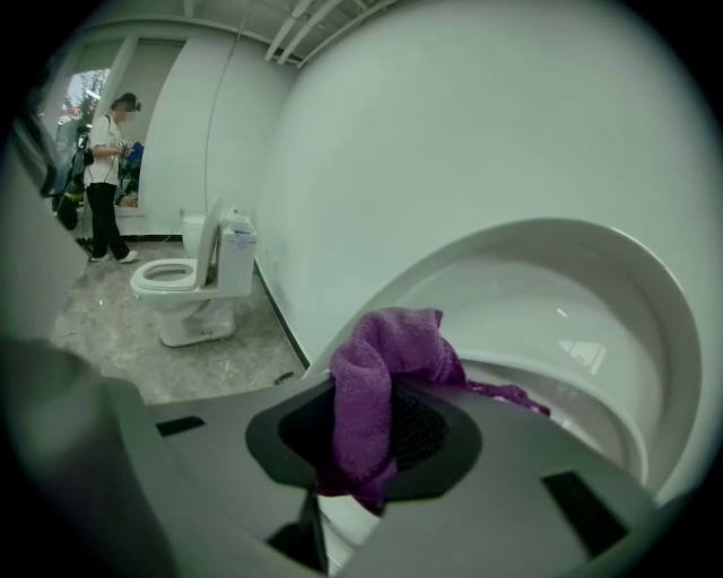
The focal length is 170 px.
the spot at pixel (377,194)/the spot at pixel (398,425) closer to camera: the spot at pixel (398,425)
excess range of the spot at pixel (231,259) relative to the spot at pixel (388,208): 0.151 m
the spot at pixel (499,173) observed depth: 0.306 m
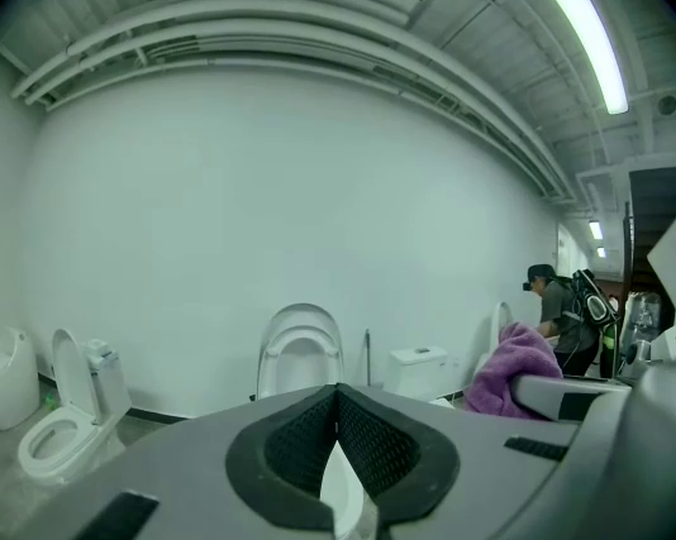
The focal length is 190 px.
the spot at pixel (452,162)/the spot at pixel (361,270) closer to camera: the spot at pixel (361,270)
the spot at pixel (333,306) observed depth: 1.191 m
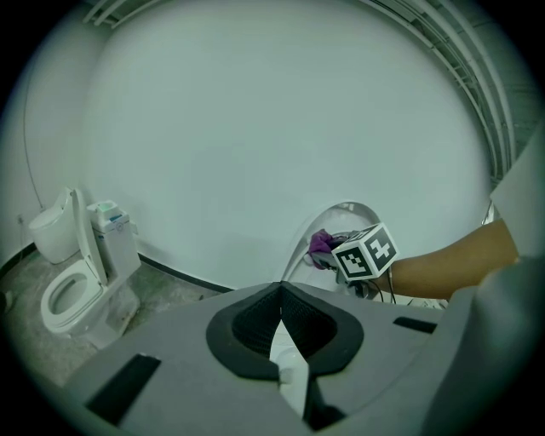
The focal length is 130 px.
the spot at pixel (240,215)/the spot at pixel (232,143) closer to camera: the spot at pixel (232,143)
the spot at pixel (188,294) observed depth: 0.839 m
